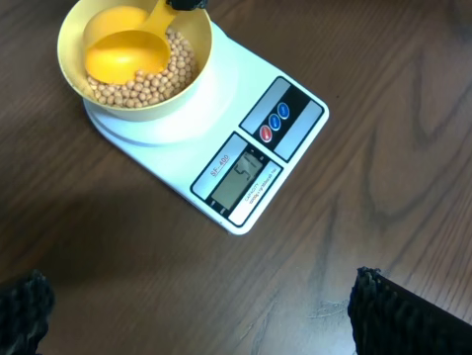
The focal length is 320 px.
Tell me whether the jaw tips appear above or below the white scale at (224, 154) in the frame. The jaw tips appear below the white scale at (224, 154) in the frame.
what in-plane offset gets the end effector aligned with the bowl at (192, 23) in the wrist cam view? 1.0 cm to the left and 7.1 cm up should do it.
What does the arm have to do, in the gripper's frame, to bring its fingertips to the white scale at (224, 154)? In the gripper's own frame, the offset from the fingertips to the white scale at (224, 154) is 1.8 cm to the right, 3.3 cm down and 19.1 cm forward.
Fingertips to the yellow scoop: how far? 20.8 cm in a straight line.
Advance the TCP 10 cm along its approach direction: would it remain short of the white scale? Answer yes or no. yes
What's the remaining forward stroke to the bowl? Roughly 22.2 cm ahead of the tips.
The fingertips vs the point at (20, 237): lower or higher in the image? In the image, the fingertips appear lower than the point at (20, 237).
